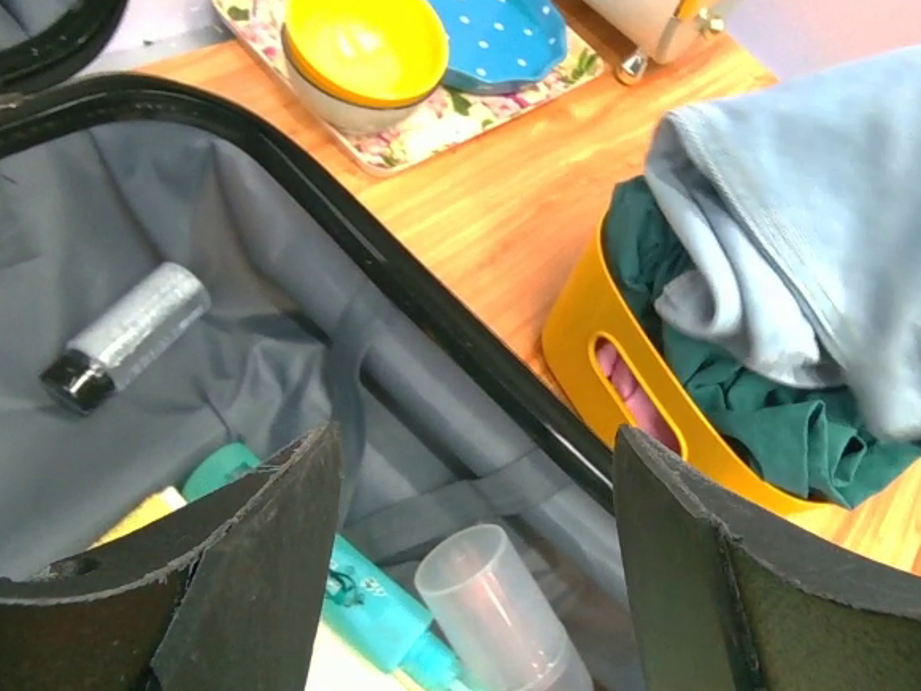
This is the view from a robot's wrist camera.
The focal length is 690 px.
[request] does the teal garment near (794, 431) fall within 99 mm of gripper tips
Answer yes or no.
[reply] no
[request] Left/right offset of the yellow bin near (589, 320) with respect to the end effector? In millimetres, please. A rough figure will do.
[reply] 63 mm right, more or less.
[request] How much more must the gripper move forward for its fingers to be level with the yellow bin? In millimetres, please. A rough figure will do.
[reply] About 186 mm.
